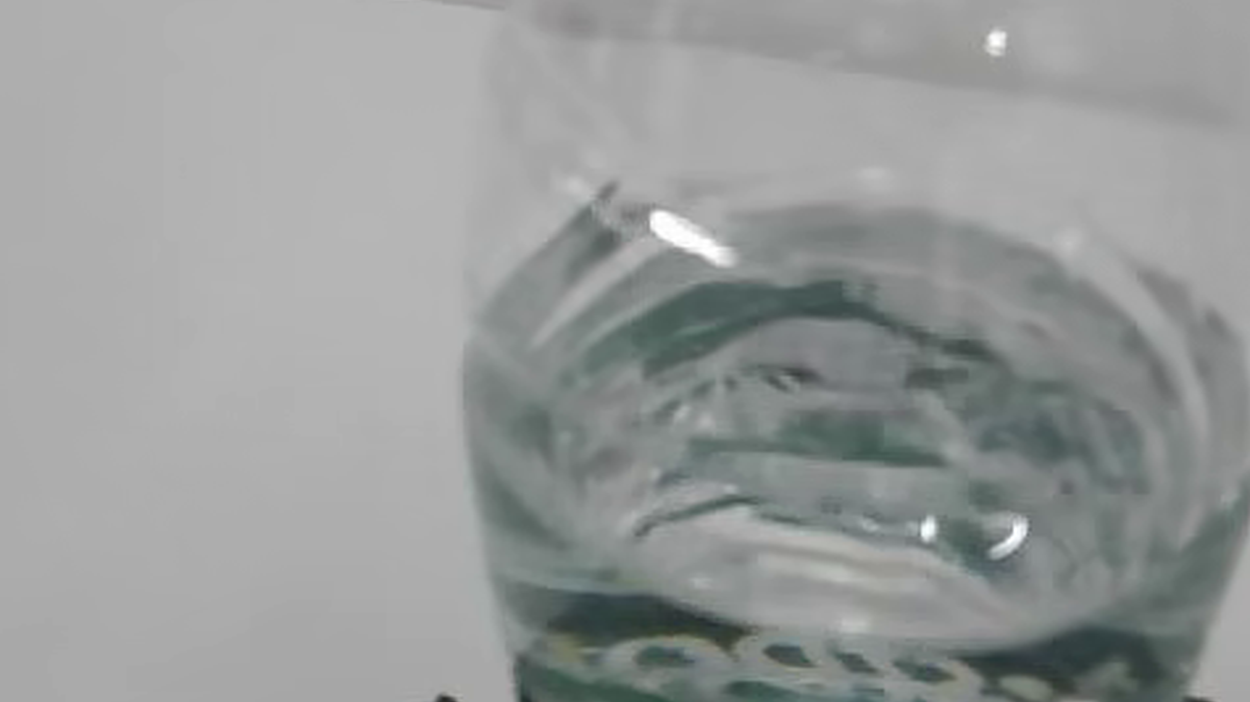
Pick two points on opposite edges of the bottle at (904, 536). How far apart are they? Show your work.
True size: about 13.7 cm
Opposite edges: (485, 536), (1243, 536)
Apparent size = 1243 - 485 = 758 px
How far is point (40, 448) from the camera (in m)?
0.235
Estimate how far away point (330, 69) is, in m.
0.360
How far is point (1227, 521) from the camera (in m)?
0.242
